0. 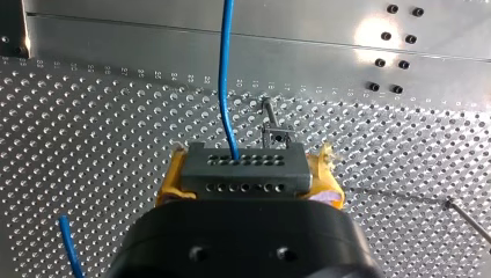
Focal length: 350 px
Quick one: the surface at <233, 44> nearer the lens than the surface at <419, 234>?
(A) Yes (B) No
A
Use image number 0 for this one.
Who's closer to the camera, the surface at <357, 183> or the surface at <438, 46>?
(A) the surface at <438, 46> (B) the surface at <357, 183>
A
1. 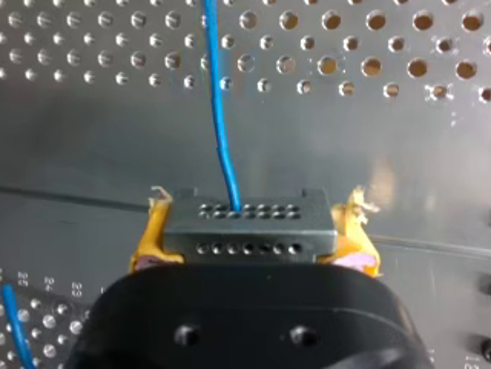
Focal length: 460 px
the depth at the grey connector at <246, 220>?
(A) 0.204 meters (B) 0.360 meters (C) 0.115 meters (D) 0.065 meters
C
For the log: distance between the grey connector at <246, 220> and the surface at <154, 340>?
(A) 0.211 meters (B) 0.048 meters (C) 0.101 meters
B
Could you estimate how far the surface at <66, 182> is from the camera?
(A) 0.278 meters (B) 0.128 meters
A
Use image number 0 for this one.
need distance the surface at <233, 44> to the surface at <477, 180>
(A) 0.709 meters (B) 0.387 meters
B
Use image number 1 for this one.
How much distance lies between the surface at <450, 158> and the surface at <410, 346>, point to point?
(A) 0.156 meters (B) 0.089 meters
A
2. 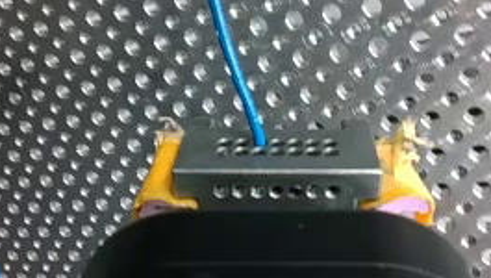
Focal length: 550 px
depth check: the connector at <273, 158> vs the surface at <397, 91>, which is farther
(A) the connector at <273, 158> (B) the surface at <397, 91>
B
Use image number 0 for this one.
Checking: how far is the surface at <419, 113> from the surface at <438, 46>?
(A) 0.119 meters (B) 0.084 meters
B
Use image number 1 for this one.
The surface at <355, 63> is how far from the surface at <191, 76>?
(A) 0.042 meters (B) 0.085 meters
B
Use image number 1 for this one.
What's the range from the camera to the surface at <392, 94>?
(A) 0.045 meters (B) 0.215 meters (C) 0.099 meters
B
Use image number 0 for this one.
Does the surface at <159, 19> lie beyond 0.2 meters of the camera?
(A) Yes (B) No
A
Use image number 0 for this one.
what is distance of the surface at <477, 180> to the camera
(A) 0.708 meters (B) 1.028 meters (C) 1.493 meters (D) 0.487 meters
D
